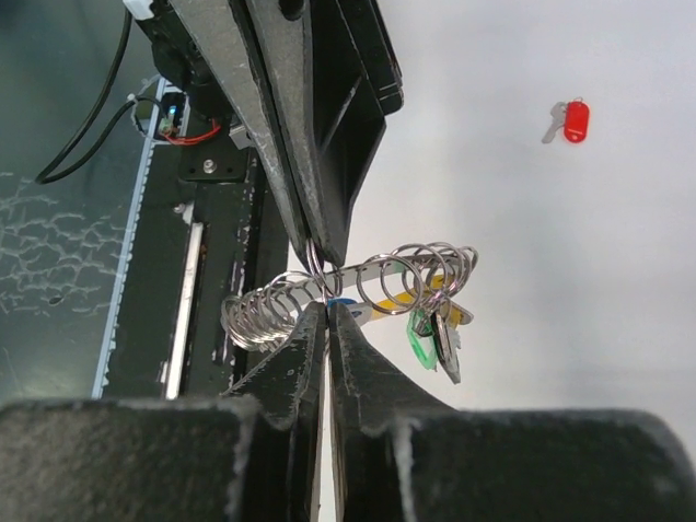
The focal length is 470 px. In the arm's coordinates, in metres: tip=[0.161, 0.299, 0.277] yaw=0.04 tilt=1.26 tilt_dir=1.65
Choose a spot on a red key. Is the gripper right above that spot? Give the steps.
Red key: pixel (578, 111)
Spot straight below the gripper: (369, 392)
Offset right in the picture ≈ 0.221 m
Offset up in the picture ≈ 0.268 m
Picture right, in the arm's axes = (cos(yaw), sin(yaw)) = (cos(0.04), sin(0.04)) = (0.999, 0.040)
Picture up, in the arm's axes = (-sin(yaw), cos(yaw)) = (-0.040, 0.999)
Move = offset right * picture right + offset up * picture up = 0.221 * (0.999, 0.040) + 0.268 * (-0.040, 0.999) = (0.210, 0.277) m
New position = tip + move = (0.161, 0.299) + (0.210, 0.277) = (0.371, 0.576) m
Length of the move = sqrt(0.210^2 + 0.277^2) = 0.348 m
Lined up (within 0.02 m)? 0.348 >= 0.02, so no
